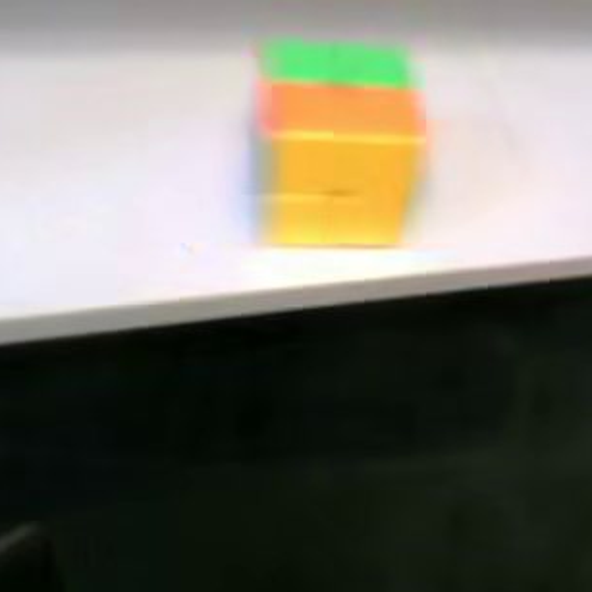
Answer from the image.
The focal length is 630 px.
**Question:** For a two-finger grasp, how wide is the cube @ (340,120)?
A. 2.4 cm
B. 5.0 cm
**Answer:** B

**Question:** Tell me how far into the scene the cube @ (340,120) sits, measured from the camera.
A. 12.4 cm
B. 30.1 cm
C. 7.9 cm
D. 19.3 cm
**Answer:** D

